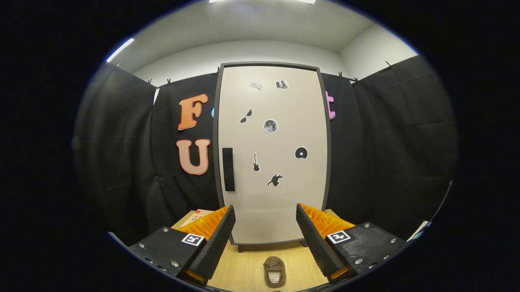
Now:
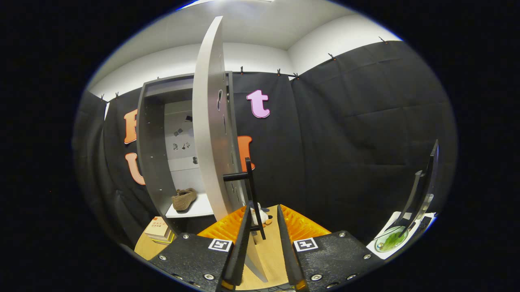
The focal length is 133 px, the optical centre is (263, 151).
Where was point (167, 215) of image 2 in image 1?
hidden
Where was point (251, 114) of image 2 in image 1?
hidden
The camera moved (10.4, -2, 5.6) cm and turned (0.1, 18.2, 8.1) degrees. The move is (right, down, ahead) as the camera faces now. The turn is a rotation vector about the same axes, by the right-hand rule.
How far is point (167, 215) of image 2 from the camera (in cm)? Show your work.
Same point in image 1: hidden, so can't triangulate
Depth by eye ≈ 35.0 cm
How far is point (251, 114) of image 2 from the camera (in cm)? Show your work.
Same point in image 1: hidden, so can't triangulate
Depth by eye ≈ 103.1 cm
